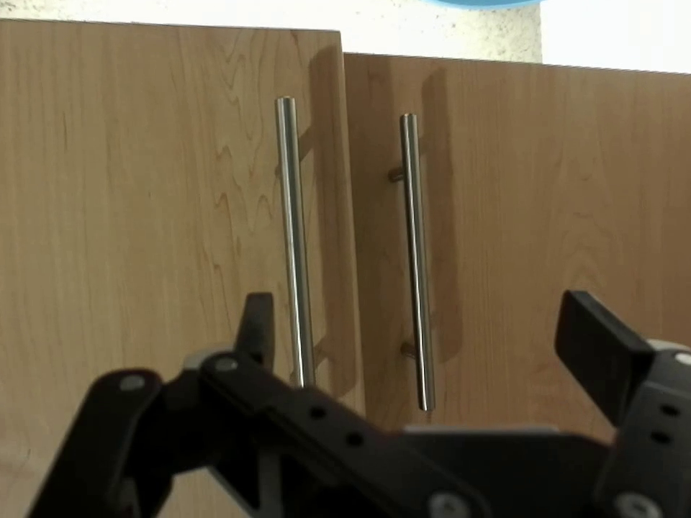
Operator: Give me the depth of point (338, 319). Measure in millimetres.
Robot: 374 millimetres
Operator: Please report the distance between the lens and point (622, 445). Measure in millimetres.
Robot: 86 millimetres
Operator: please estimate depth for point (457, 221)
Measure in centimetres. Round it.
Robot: 41 centimetres
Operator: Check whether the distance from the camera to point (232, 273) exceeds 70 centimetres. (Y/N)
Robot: N
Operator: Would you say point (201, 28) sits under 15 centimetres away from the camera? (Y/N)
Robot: N
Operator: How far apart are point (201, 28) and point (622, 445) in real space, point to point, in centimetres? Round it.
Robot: 34 centimetres
